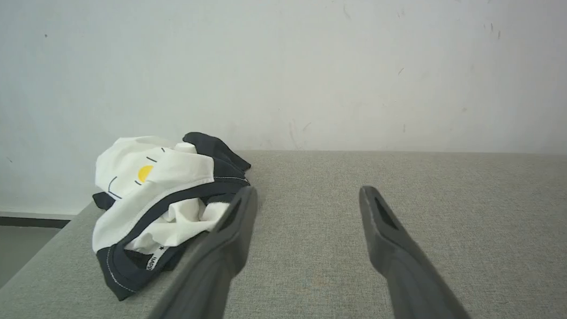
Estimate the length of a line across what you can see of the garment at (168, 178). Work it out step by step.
True size ≈ 18.3 cm
Opposite edges: (95, 252), (211, 136)
Size in the image = √((211 − 95)² + (252 − 136)²) = 164 px
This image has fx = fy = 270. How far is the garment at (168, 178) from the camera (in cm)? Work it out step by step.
Depth = focal length × true size / size in the image = 270 × 18.3 / 164 = 30.1 cm
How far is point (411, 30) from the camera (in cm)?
50.0
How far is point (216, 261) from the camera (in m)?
0.070
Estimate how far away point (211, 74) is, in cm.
56.1
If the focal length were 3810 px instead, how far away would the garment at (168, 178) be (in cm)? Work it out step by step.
Depth = focal length × true size / size in the image = 3810 × 18.3 / 164 = 425.1 cm
